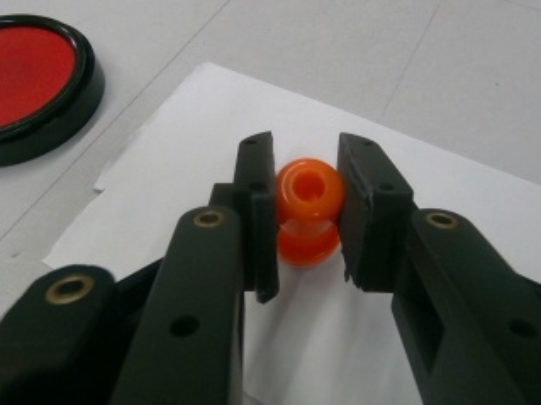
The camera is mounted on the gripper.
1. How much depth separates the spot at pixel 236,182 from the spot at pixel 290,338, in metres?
0.025 m
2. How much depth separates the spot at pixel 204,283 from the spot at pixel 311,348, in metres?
0.047 m
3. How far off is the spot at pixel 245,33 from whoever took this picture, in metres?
0.168 m
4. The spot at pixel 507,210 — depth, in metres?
0.124 m
